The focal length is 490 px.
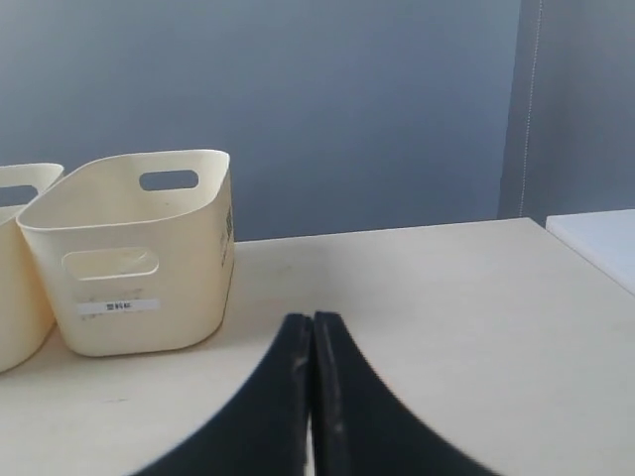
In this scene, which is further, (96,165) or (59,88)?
(59,88)

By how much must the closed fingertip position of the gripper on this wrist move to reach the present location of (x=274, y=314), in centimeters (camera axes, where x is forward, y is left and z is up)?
(40.1, 4.4, -7.2)

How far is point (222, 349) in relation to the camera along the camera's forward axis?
0.471 m

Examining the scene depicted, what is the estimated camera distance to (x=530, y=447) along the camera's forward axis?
34.8cm

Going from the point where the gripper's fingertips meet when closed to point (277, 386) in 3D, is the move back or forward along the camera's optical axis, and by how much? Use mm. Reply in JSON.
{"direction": "back", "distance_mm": 37}

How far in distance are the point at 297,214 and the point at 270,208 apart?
5.7 cm

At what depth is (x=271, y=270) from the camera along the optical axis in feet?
2.010

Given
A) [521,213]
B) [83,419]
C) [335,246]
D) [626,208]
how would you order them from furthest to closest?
[521,213] > [626,208] > [335,246] > [83,419]

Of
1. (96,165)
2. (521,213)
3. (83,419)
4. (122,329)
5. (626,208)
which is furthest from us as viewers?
(521,213)

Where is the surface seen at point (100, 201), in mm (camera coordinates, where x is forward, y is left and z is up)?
(602, 263, 19)

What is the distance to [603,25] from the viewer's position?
746 millimetres

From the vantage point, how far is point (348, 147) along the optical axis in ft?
3.163

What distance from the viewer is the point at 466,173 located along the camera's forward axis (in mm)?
1001

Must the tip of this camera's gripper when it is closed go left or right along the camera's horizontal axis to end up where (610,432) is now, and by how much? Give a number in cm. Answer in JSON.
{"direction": "right", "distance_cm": 21.3}

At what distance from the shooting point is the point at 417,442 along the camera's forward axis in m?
0.067

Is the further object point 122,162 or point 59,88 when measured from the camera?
point 59,88

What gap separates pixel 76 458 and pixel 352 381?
364 millimetres

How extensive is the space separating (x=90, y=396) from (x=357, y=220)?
2.230 ft

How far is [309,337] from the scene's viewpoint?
0.102 metres

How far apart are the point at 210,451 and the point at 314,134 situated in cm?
90.7

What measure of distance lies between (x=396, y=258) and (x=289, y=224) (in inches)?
16.90

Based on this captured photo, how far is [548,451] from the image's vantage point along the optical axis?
1.126ft

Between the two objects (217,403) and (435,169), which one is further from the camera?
(435,169)

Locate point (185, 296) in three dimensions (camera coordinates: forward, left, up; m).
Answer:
(0.450, 0.120, -0.072)

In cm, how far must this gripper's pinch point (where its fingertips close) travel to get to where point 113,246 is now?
33.6

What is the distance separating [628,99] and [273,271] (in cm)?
57.8

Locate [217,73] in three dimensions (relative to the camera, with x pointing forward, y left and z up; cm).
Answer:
(89.5, 17.9, 26.2)
